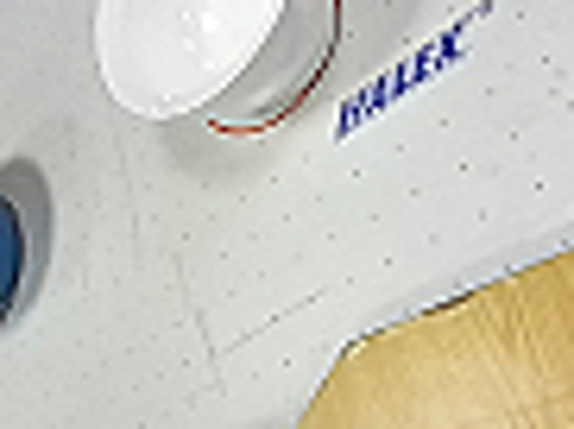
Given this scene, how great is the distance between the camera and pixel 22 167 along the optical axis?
0.518 metres

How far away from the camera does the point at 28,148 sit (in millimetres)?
515

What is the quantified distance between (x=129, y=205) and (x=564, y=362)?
0.307 meters

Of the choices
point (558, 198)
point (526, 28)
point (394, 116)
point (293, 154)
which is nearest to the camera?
point (558, 198)

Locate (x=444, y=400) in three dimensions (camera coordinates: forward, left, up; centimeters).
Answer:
(22.6, -6.4, -7.6)

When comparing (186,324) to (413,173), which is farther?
(186,324)

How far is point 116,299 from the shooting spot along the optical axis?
1.315 feet

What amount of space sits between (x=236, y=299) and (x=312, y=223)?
6.7 centimetres

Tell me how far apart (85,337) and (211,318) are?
0.129m

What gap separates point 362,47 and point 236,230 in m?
0.125

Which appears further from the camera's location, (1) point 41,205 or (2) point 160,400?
(1) point 41,205

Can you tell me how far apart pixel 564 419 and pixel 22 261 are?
43.7 centimetres

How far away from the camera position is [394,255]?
0.876ft

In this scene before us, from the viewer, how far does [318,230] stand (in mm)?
300

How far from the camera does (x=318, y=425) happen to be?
264 mm

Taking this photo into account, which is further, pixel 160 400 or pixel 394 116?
pixel 160 400

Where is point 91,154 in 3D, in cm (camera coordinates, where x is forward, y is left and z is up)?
(45.3, 14.9, 4.6)

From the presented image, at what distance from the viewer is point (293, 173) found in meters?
0.318

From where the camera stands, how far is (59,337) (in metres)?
0.439

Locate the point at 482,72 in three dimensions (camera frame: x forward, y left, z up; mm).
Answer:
(255, -88, 64)

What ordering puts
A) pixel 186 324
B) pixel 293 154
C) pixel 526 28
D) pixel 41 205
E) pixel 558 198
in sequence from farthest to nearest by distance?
pixel 41 205 → pixel 186 324 → pixel 293 154 → pixel 526 28 → pixel 558 198

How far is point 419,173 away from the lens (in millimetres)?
267

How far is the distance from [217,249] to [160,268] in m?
0.052
